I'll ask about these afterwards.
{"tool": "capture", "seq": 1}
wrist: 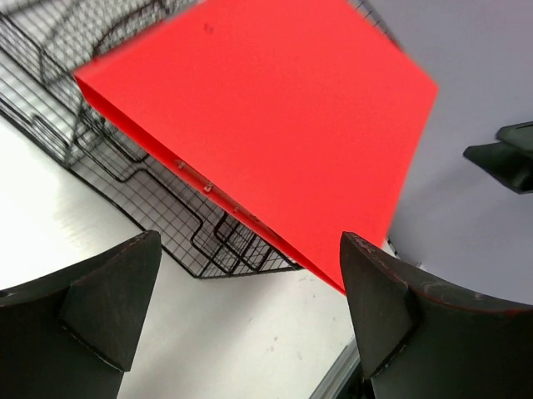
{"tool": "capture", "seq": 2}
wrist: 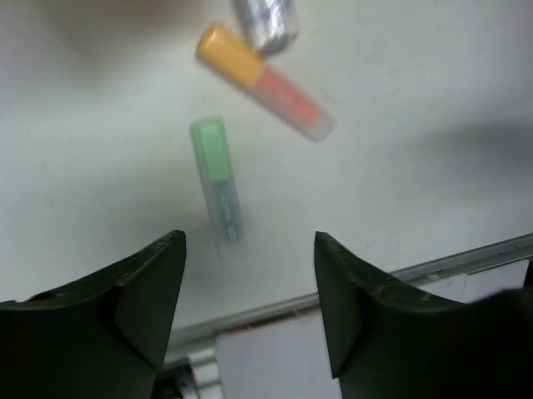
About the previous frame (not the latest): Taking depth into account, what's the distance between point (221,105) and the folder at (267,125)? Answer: 0.037 m.
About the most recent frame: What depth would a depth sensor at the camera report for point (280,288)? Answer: 0.311 m.
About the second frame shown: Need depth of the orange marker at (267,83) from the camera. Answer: 0.235 m.
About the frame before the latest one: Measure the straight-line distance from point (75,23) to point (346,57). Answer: 0.367 m.
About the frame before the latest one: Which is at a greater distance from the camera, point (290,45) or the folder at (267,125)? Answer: Point (290,45).
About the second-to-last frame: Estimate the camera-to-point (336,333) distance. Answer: 0.551 m.
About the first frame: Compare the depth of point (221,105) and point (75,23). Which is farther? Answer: Point (75,23).
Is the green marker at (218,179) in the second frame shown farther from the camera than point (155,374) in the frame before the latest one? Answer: No.
